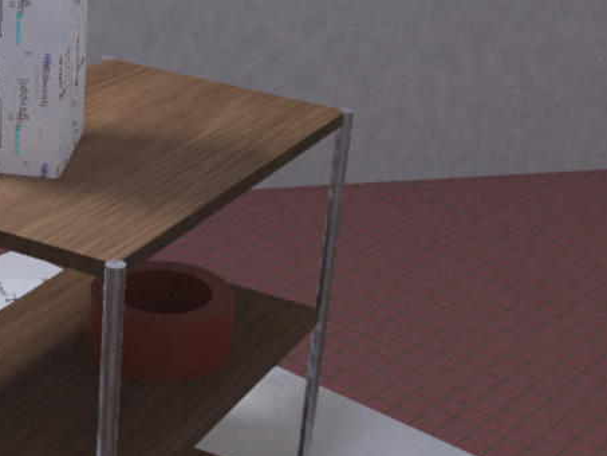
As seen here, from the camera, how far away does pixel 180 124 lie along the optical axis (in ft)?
3.095

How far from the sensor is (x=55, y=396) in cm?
90.7

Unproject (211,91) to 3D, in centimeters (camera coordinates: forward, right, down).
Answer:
(102.4, -7.4, -10.9)

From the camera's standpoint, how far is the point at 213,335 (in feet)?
3.110

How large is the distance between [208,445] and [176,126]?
0.390m

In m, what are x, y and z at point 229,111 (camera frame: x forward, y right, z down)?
(0.981, -0.056, -0.089)

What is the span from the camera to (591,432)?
9.475 ft

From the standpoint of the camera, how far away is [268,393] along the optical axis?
51.59 inches

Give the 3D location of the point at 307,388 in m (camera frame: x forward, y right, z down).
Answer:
(1.106, 0.003, 0.138)

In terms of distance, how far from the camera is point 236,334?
3.356 feet

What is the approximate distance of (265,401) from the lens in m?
1.295

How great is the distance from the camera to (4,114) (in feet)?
2.626

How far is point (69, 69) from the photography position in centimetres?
81.6
